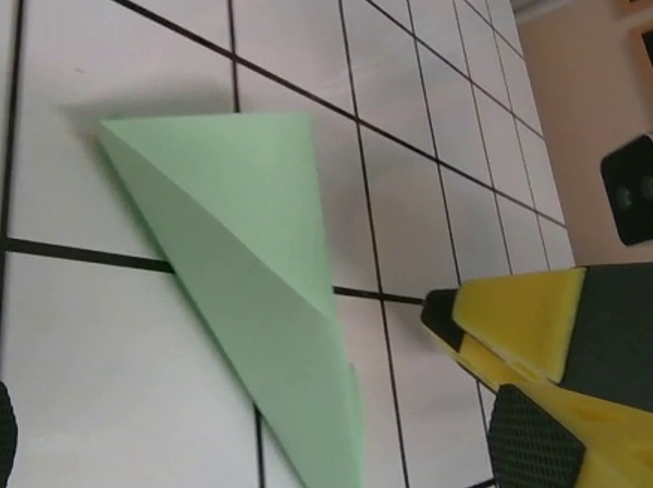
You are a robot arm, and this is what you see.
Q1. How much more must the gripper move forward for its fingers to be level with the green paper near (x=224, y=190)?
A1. ~113 millimeters

